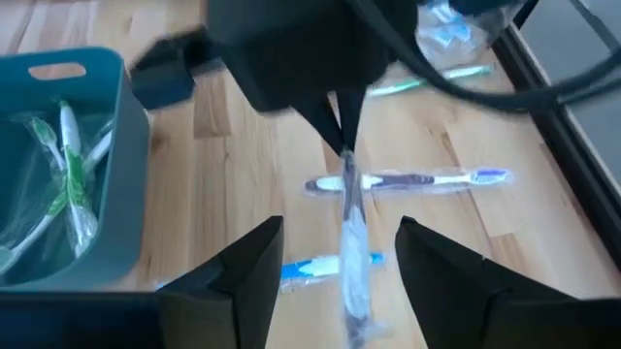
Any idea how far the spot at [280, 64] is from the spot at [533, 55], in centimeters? I get 38.4 centimeters.
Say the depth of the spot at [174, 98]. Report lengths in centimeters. The depth is 15.0 centimeters.
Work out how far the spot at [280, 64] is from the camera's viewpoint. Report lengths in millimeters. About 90 millimeters from the camera.
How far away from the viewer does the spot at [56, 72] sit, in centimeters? 29.6 centimeters, roughly.
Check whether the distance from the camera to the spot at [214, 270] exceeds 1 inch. yep
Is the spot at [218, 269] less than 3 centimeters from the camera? nope
